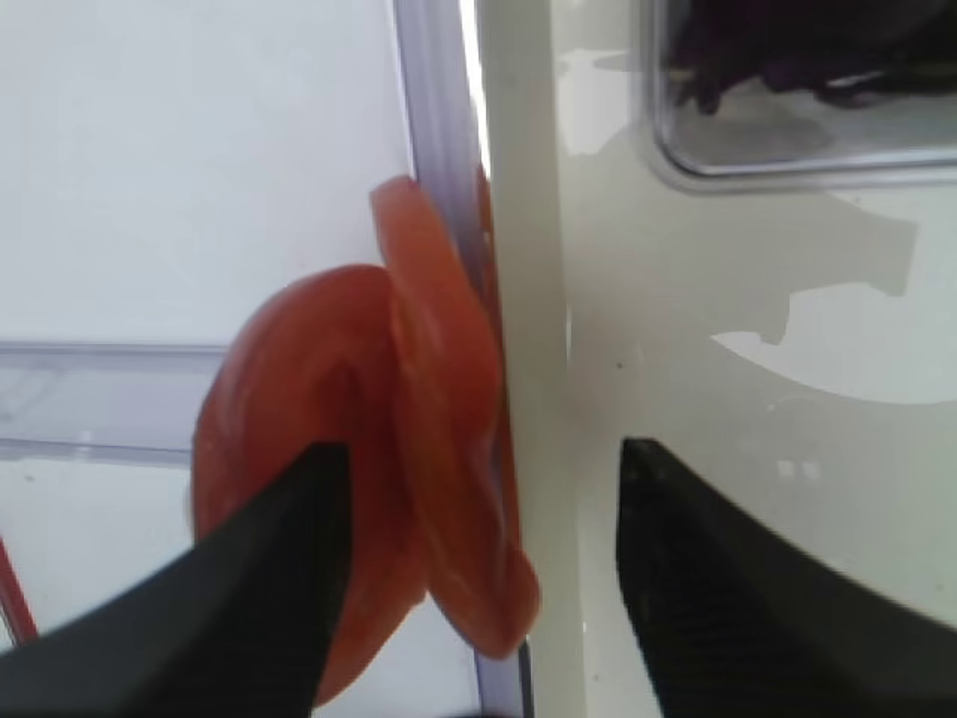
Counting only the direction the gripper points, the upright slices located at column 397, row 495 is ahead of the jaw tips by 1.9 cm.
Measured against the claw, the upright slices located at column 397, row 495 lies left.
